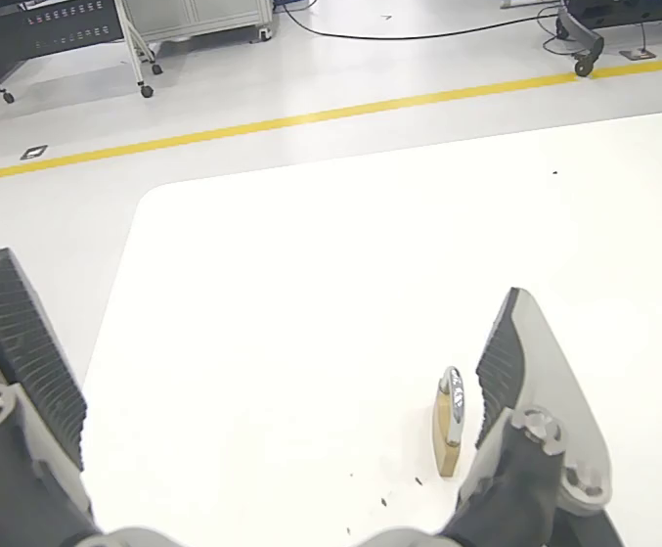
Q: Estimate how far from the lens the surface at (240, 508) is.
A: 270mm.
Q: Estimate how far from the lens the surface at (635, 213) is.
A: 408mm.
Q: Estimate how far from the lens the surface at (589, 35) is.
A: 1986mm.
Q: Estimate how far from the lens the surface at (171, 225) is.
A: 451mm.
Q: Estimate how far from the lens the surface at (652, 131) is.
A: 485mm.
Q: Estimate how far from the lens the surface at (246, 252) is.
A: 418mm.
